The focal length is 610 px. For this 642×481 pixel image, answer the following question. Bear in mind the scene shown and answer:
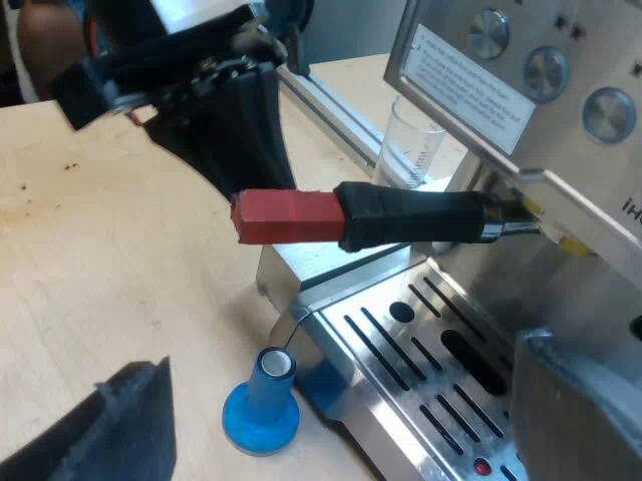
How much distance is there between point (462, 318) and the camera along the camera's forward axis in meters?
0.441

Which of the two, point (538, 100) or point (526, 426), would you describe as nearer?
point (526, 426)

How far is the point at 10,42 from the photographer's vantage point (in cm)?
123.6

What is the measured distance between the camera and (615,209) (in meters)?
0.233

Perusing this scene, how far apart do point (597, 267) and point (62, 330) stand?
352mm

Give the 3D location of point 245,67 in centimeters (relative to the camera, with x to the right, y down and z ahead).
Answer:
(-4.1, -8.9, 29.7)

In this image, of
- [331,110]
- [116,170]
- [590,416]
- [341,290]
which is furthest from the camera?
[331,110]

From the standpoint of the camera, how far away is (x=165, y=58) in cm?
24.4

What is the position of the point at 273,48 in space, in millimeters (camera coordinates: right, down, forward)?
(-31, -110, 333)

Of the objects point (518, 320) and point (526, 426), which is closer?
point (526, 426)

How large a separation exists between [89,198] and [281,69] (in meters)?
0.288

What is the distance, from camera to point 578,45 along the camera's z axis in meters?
0.224

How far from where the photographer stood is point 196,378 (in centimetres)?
42.2

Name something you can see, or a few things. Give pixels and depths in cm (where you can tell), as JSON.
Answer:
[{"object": "handle", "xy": [412, 215], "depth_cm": 27.7}, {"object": "blue tamper", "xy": [263, 400], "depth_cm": 37.1}, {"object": "measuring glass", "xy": [413, 150]}, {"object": "drip tray", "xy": [430, 341], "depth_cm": 41.9}]

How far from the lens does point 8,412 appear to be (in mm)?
377

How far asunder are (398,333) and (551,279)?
105 mm

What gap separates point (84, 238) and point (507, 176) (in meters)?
0.350

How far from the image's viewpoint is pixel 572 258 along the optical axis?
1.250 ft
